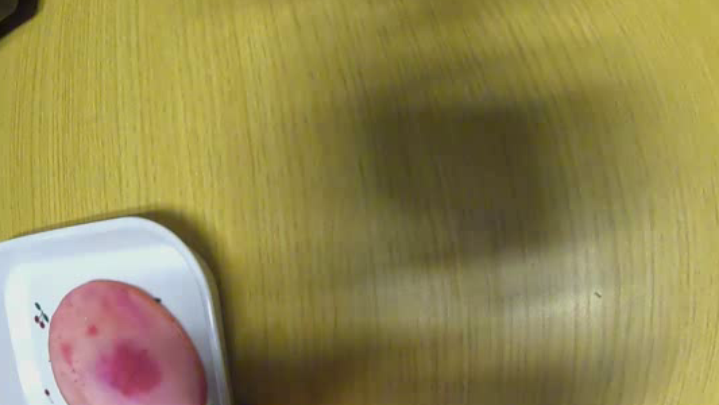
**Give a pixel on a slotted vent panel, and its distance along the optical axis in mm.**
Not visible

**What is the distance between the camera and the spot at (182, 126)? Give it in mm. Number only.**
159

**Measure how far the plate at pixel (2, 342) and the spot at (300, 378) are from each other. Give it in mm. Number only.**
163

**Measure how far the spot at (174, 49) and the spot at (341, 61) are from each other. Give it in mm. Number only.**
72

